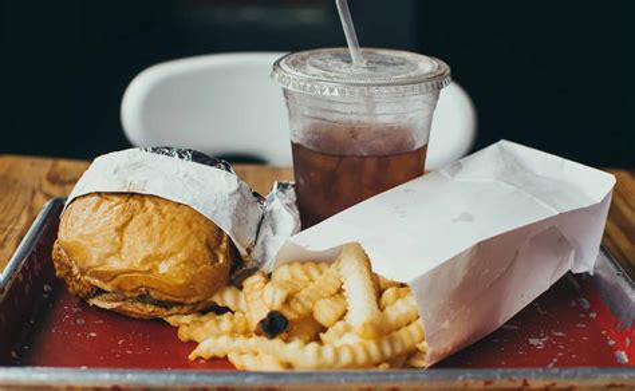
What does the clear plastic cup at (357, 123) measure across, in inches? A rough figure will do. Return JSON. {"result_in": 4}
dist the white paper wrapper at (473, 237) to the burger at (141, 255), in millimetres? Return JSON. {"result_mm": 164}
